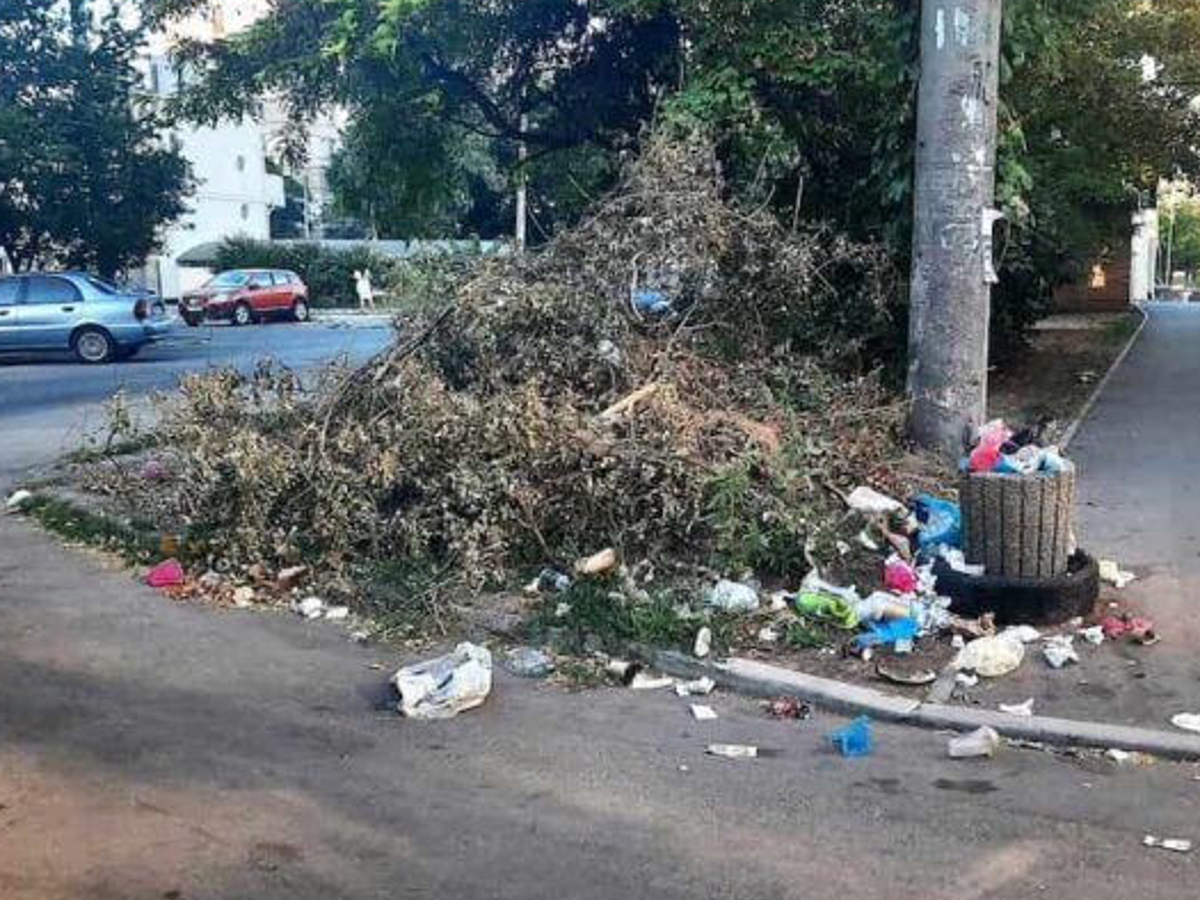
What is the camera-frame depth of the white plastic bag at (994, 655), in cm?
594.9
